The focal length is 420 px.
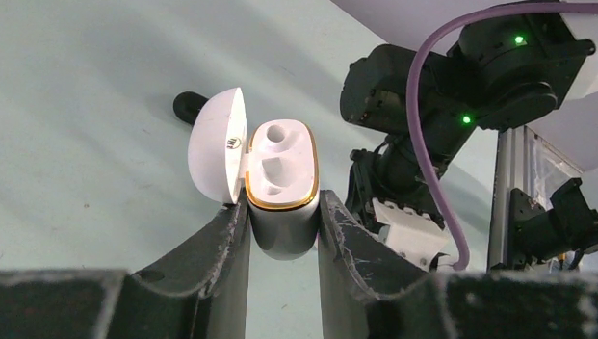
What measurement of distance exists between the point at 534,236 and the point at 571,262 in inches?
2.30

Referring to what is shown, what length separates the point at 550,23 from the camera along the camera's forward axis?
29.9 cm

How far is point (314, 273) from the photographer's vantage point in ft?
1.50

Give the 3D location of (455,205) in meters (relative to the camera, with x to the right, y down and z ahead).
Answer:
(0.235, 0.054, 0.628)

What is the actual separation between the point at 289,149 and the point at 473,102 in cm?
23.8

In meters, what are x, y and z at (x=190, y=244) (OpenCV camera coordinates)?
(-0.025, 0.017, 0.096)

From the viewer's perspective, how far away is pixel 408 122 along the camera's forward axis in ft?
1.02

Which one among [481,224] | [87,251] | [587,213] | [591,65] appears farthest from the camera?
[481,224]

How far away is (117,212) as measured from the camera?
0.39 m

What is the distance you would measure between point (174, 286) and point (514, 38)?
311 millimetres

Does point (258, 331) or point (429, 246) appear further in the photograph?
point (258, 331)

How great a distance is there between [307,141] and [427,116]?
230 mm

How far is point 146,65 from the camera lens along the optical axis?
0.49 meters

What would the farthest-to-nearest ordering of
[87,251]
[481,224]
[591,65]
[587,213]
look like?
[481,224], [587,213], [87,251], [591,65]

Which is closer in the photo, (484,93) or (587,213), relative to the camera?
(484,93)

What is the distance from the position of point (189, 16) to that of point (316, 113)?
0.23 m

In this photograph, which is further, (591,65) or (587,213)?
(587,213)

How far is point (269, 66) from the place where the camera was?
594 mm

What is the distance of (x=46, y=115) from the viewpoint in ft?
1.33

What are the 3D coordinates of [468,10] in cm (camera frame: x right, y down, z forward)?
(31.0, -29.2, 74.4)

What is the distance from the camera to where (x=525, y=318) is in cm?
3.3

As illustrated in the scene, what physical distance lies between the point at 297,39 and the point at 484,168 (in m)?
0.39

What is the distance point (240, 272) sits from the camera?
0.10 meters
